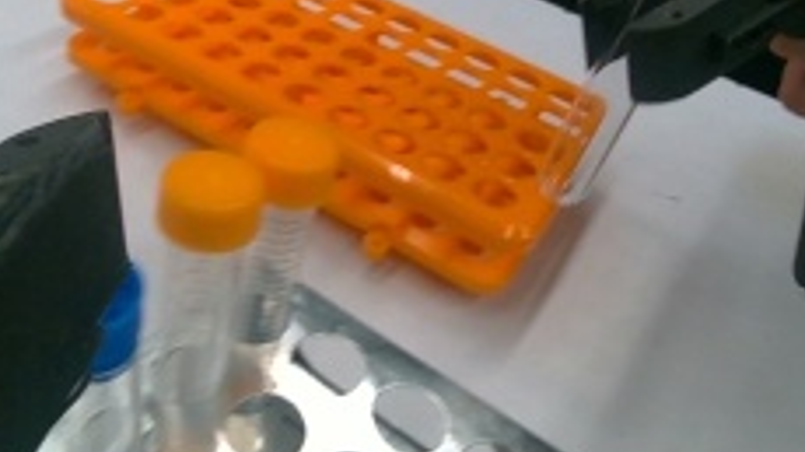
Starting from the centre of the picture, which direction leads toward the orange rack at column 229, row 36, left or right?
left
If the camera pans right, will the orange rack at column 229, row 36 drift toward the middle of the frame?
no
